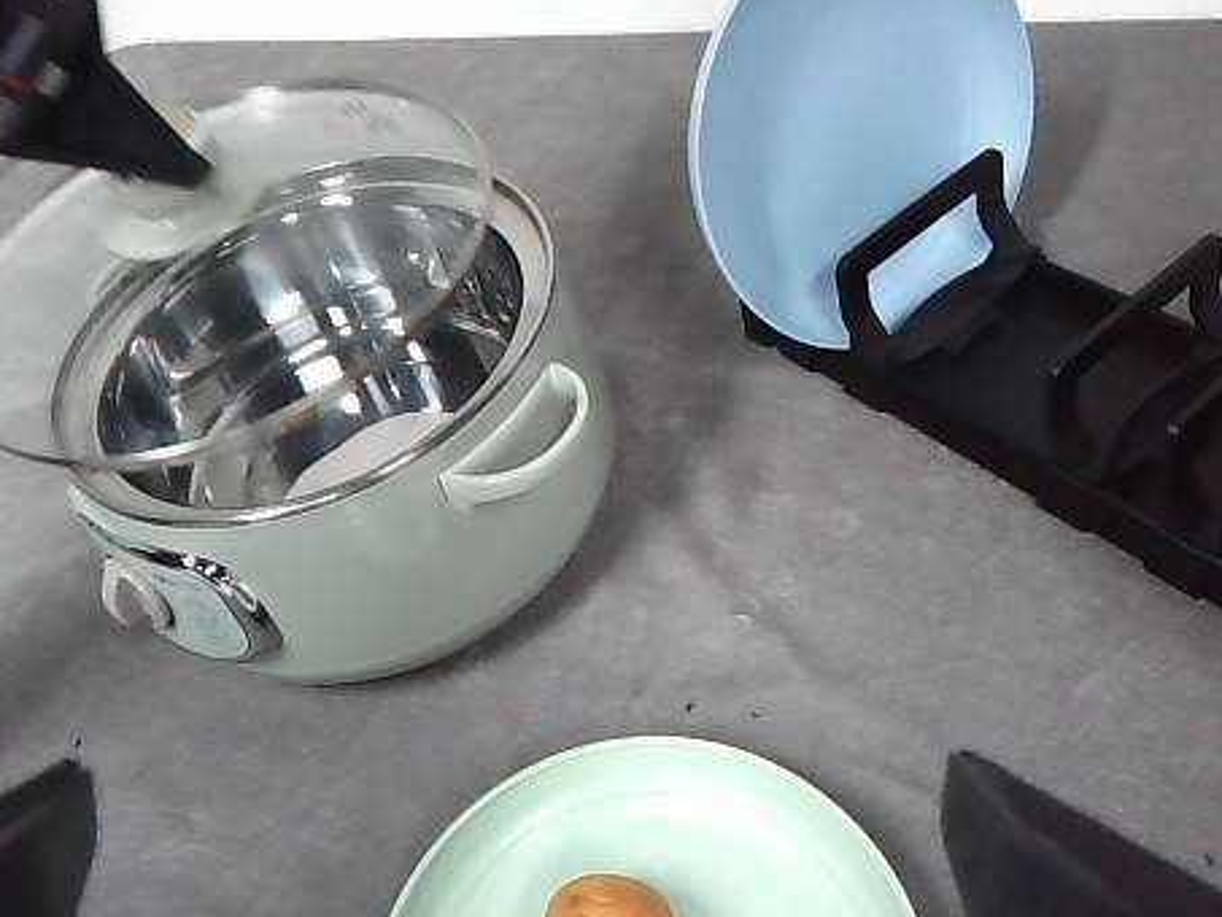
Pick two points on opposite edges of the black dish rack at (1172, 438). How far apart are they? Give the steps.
Physical size ≈ 12.9 cm
Edge pixels: (1046, 509), (1207, 235)
Size in pixels = √((1207 − 1046)² + (509 − 235)²) = 318 px
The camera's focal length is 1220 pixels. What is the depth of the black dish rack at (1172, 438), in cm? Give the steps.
Distance from the camera = focal length × physical size / size in pixels = 1220 × 12.9 / 318 = 49.5 cm
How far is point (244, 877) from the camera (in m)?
0.526
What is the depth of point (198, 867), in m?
0.535
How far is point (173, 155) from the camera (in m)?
0.537
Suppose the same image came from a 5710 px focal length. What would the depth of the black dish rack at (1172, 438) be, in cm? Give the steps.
Distance from the camera = focal length × physical size / size in pixels = 5710 × 12.9 / 318 = 231.6 cm
